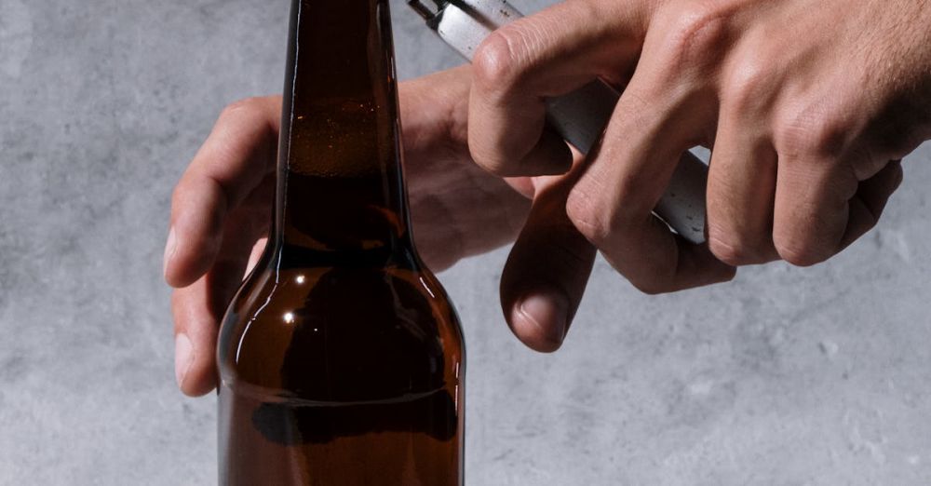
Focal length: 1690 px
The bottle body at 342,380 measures 6.1 centimetres across.
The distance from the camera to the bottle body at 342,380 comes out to 41.9 centimetres.
